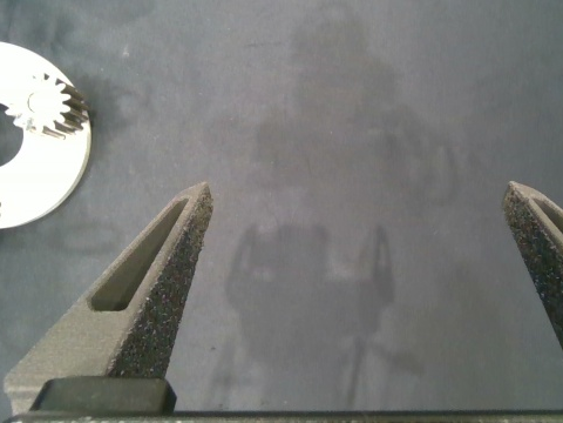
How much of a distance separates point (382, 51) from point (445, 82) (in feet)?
0.190

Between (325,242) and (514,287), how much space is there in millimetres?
160

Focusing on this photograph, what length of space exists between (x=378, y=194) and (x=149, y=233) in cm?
22.8

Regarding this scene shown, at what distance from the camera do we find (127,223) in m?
0.303

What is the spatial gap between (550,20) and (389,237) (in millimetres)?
235

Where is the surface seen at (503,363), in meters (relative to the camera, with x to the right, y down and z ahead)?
(0.180, 0.124, 0.290)

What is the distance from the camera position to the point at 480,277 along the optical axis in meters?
0.294

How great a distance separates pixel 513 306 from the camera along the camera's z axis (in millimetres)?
292

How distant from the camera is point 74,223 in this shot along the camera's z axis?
0.304m

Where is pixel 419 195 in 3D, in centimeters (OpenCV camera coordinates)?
(11.2, -1.3, 29.8)

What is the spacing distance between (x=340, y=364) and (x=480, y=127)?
0.733ft

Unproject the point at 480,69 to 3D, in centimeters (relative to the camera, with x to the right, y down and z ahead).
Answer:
(16.7, -11.9, 30.2)

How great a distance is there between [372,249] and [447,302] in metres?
0.075

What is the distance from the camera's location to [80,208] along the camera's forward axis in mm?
305

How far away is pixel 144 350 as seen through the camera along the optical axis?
0.273ft

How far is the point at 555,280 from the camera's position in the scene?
0.290 ft

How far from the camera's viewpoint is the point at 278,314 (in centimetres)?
29.6

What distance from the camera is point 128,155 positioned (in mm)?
306
